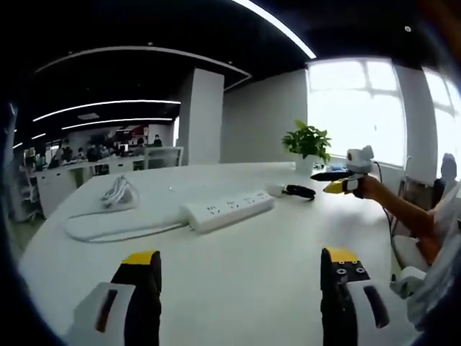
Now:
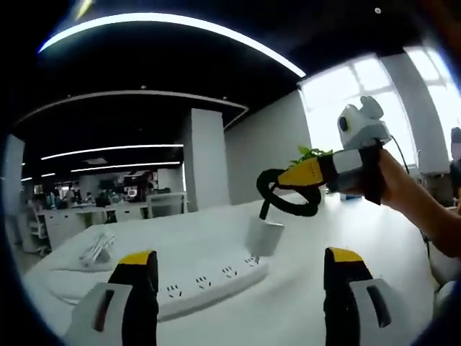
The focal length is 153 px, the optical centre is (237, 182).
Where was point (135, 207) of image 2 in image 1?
[128, 161]
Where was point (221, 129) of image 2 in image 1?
[221, 91]
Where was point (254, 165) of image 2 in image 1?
[248, 130]
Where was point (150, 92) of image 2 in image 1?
[156, 49]
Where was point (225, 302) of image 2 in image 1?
[247, 222]
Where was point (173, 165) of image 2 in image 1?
[166, 121]
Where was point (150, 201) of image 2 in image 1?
[147, 154]
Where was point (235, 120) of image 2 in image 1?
[236, 85]
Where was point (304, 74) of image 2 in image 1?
[314, 56]
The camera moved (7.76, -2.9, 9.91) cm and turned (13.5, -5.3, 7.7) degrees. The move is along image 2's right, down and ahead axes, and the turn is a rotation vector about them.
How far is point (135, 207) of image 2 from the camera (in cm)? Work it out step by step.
Match in image 1: (128, 161)
Lens distortion: too large to triangulate
Depth ≈ 180.4 cm
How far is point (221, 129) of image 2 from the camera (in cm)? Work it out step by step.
Match in image 1: (221, 91)
Lens distortion: too large to triangulate
Depth ≈ 321.2 cm
